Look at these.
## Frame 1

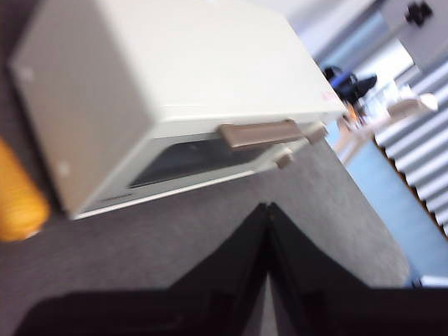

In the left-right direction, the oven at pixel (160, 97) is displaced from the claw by 9 cm to the left.
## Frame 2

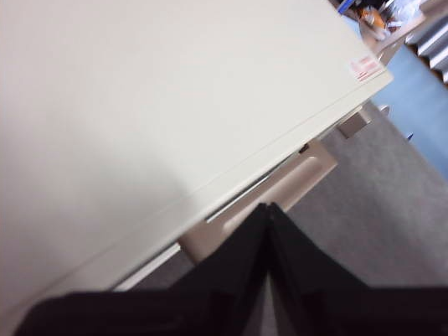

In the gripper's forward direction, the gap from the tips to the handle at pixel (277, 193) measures 10 cm.
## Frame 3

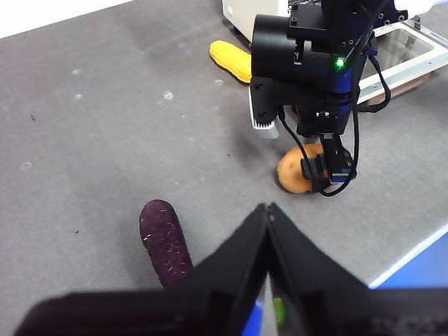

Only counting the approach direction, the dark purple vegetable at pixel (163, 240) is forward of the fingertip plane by 25 cm.
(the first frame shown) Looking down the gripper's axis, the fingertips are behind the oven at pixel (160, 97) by 20 cm.
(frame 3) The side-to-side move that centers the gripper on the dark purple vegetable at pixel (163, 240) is 12 cm to the left.
